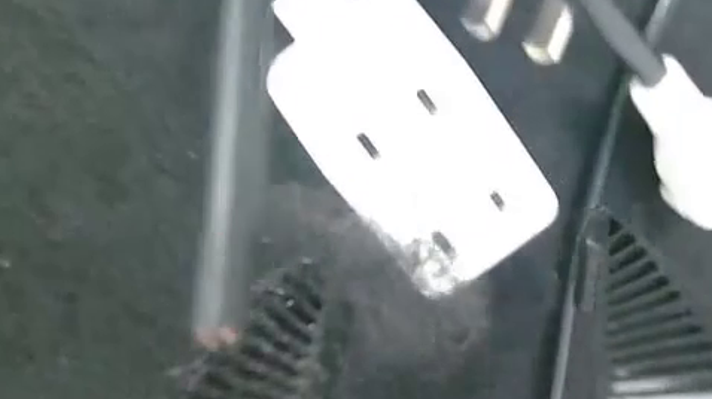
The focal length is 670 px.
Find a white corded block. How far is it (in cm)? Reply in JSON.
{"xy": [379, 97], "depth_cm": 11.2}
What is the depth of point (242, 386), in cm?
9.1
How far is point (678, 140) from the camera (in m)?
0.132
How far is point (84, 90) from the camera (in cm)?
12.0
